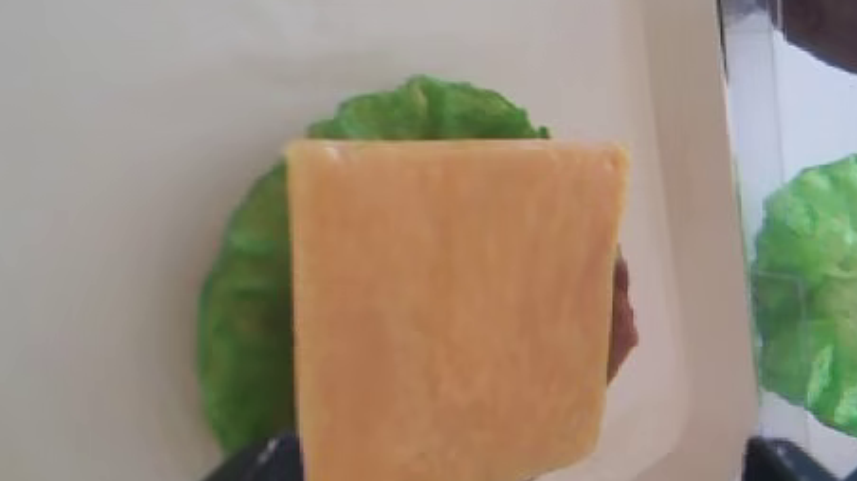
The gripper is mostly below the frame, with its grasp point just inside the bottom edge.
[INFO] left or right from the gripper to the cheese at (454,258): left
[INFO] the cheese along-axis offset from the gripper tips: 8 centimetres
